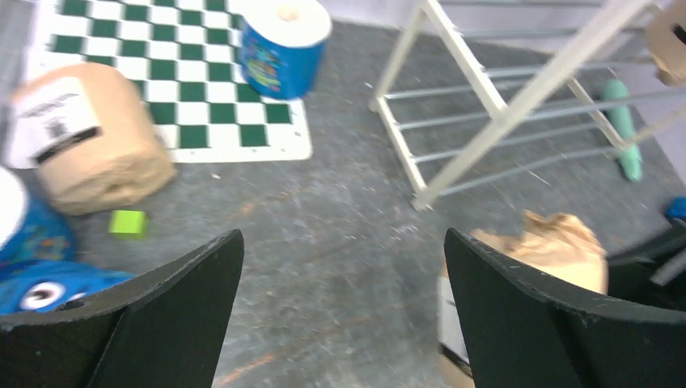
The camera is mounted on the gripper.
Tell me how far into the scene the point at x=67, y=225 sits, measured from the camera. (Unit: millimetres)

345 millimetres

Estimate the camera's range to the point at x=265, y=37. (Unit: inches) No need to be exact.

16 inches

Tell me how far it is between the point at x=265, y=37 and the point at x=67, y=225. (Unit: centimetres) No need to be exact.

29 centimetres

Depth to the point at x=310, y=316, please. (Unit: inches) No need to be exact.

15 inches

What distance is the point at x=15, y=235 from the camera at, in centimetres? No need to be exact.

26 centimetres

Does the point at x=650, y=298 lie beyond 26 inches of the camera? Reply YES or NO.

NO

